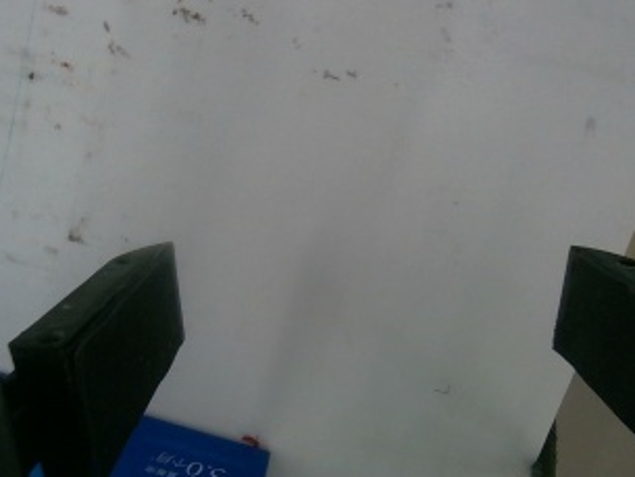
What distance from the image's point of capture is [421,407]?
0.752ft

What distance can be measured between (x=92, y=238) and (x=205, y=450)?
0.117 m

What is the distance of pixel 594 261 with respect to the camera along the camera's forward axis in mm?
83

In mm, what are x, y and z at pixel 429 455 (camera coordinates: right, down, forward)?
(58, 112, 233)

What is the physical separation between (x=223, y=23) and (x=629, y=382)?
19.8 cm

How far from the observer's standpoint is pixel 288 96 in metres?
0.206

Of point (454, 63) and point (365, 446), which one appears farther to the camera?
point (365, 446)

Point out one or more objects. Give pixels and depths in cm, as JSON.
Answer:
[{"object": "white sheet", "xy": [350, 142], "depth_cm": 20.9}, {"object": "blue box", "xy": [184, 465], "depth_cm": 21.1}]

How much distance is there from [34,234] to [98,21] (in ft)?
0.343

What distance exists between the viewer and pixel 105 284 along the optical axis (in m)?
0.076

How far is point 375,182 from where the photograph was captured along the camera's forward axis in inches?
8.33

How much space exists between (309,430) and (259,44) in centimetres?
18.9

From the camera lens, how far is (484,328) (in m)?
0.222

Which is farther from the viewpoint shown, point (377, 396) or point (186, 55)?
point (377, 396)

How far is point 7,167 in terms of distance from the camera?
21.3cm

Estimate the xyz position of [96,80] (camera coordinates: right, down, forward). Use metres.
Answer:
(-0.101, -0.073, 0.206)

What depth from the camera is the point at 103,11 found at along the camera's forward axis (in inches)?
7.92
